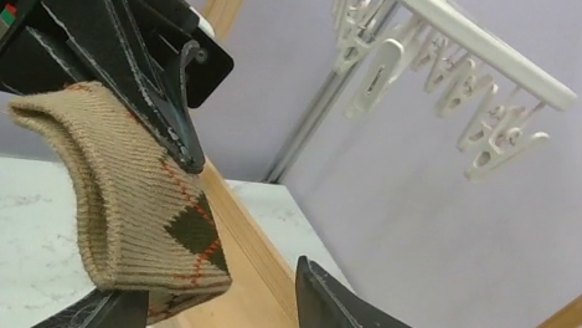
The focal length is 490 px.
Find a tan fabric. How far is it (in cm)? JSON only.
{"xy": [147, 230], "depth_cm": 12.9}
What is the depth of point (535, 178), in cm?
65.2
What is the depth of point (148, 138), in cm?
15.0
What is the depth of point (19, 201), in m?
0.675
